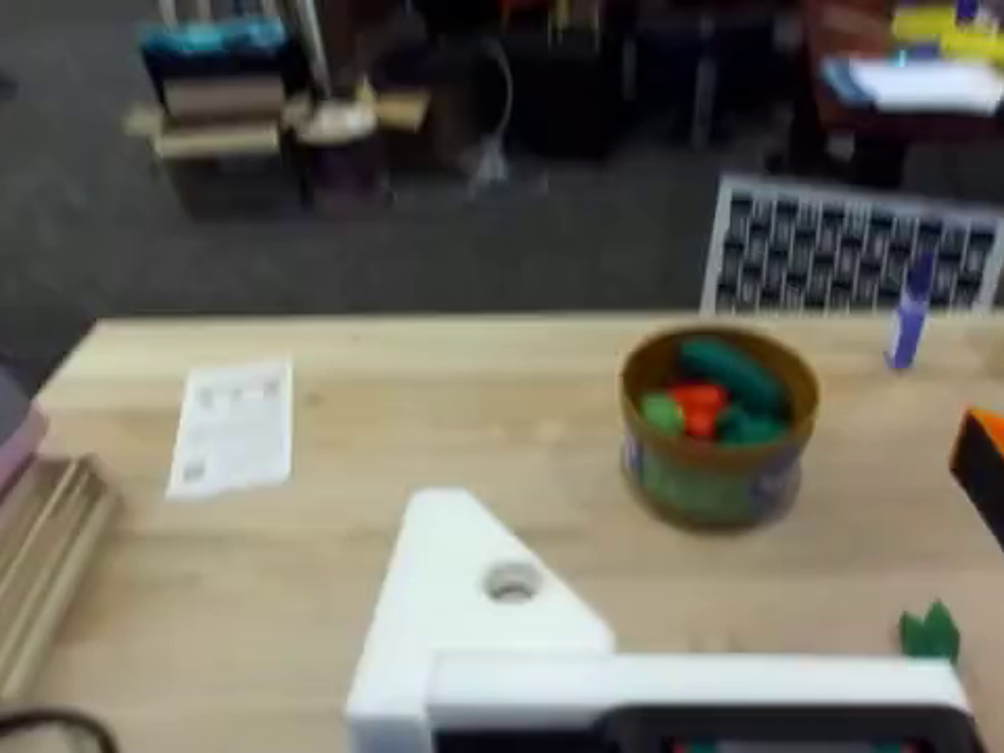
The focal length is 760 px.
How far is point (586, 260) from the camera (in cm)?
272.6
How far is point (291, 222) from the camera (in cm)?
298.3
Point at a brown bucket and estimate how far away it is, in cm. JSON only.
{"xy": [714, 484], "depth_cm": 50.6}
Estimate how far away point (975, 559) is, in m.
0.532
